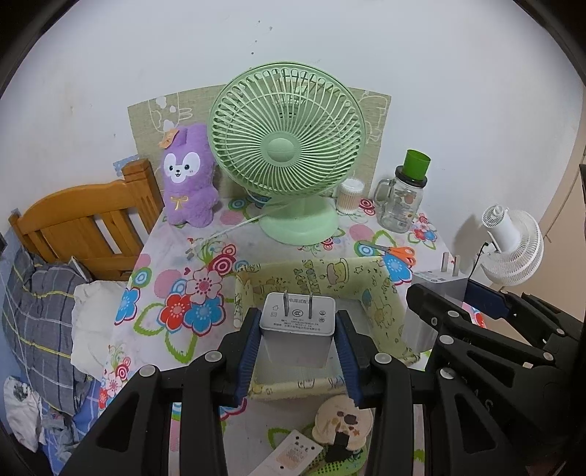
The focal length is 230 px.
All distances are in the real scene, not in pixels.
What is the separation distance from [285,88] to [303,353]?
0.852 feet

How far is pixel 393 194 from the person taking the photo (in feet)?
1.403

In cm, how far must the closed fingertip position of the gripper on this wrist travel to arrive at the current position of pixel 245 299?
14.9

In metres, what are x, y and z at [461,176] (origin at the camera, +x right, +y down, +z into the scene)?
(0.515, -0.248, 0.526)

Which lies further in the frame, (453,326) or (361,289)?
(361,289)

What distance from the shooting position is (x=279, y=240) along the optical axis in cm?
44.5

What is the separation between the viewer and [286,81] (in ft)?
0.651

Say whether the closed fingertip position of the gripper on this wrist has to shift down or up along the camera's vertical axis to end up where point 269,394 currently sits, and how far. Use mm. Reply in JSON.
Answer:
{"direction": "down", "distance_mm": 92}

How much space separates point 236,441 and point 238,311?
0.179 metres

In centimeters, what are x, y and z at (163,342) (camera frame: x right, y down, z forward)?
(-20.8, 13.6, 29.1)

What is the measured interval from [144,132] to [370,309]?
59.7 cm

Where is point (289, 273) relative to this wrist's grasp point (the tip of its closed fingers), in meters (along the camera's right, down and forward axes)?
(-0.007, -0.012, 0.159)

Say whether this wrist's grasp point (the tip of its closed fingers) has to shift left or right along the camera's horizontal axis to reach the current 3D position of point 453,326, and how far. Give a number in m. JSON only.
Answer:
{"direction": "right", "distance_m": 0.077}

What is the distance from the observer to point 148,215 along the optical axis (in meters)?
0.502

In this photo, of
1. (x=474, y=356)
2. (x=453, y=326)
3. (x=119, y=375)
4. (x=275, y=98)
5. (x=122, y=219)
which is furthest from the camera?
(x=122, y=219)

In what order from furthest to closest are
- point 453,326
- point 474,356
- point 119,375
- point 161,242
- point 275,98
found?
point 161,242 → point 119,375 → point 275,98 → point 453,326 → point 474,356

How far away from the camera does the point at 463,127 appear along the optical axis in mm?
407

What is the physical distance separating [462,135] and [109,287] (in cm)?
100.9

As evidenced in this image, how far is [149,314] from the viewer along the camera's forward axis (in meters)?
0.319

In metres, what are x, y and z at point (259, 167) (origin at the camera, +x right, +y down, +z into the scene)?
(-0.049, -0.119, 0.285)

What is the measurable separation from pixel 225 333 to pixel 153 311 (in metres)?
0.143

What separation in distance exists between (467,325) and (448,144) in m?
0.601

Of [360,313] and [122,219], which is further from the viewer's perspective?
[122,219]

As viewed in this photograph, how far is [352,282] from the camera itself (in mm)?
320

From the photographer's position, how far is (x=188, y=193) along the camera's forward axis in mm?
409

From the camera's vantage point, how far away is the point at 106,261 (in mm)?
621

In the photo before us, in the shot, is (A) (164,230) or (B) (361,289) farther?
(A) (164,230)
